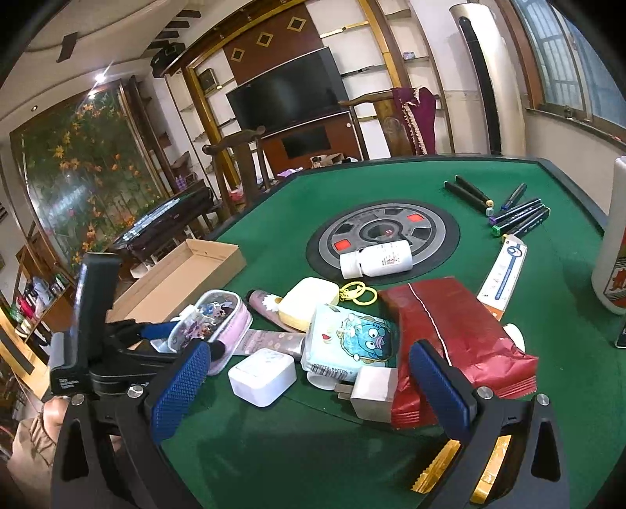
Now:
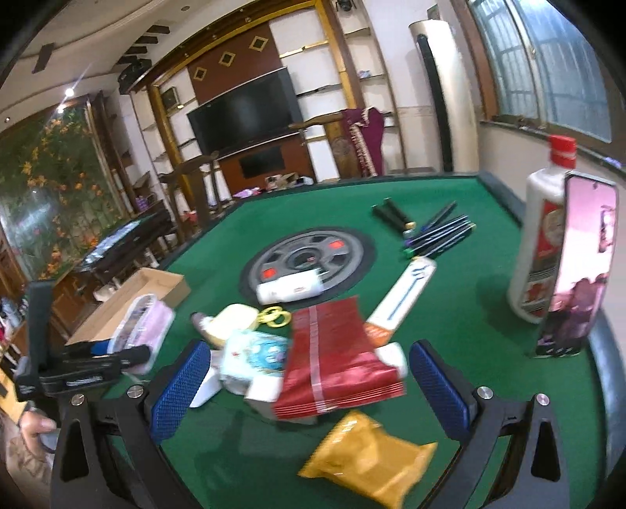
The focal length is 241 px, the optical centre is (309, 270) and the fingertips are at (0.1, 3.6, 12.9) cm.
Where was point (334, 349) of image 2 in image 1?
[462, 334]
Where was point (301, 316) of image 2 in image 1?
[400, 293]
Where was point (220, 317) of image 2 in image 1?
[294, 293]
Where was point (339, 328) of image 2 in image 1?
[457, 308]
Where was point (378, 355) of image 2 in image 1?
[512, 341]
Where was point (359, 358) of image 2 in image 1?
[497, 344]
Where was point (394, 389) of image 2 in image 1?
[532, 383]
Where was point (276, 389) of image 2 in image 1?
[389, 384]
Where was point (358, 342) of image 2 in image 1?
[487, 325]
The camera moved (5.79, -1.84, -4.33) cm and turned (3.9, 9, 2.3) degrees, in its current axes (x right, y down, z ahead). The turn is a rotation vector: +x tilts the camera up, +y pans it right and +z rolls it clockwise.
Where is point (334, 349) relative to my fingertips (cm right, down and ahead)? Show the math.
Same point in image 1: (462, 334)
Lens distortion: too large to triangulate
Estimated depth ≈ 17.3 cm
Right of the camera ≈ 1.9 cm
Down from the camera ≈ 5.9 cm
From the fingertips = (right, down, depth) - fingertips = (1.9, 5.9, 17.3) - (0.1, 3.6, 12.9) = (1.8, 2.3, 4.4) cm
Between the fingers? no
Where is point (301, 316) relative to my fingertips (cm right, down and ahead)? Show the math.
Same point in image 1: (400, 293)
Lens distortion: too large to triangulate
Estimated depth ≈ 25.8 cm
Right of the camera = (x - centre x) * depth / focal length = (301 - 309) * 25.8 / 241 = -0.9 cm
Down from the camera = (y - centre y) * depth / focal length = (316 - 270) * 25.8 / 241 = 4.9 cm
From the fingertips = (right, down, depth) - fingertips = (-0.9, 4.9, 25.8) - (0.1, 3.6, 12.9) = (-1.0, 1.3, 12.9) cm
Between the fingers? no
